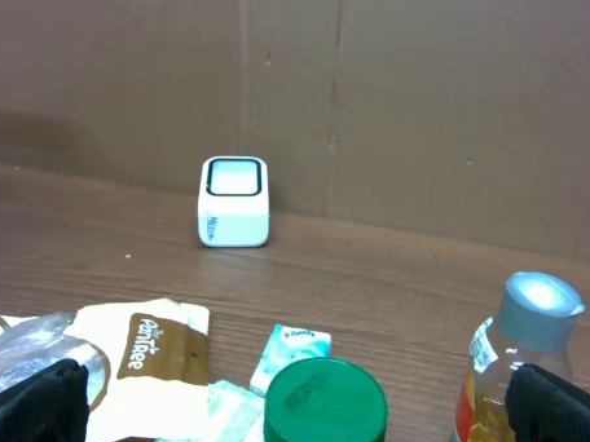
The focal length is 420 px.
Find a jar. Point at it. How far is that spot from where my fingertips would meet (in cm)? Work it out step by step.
Where the fingertips would meet: at (307, 384), depth ≈ 9.5 cm
Jar: at (325, 415), depth ≈ 21.2 cm
Forward = object depth - fingertip depth = 21.2 - 9.5 = 11.7 cm
Right of the fingertips ≈ 0.9 cm
Down from the fingertips ≈ 5.9 cm
Distance = sqrt(forward^2 + right^2 + down^2) = sqrt(11.7^2 + 0.9^2 + 5.9^2) = 13.1 cm
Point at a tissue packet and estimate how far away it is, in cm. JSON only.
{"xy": [295, 344], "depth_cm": 34.3}
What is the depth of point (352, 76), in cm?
56.3
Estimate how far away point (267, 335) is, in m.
0.391
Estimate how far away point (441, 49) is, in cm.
51.7
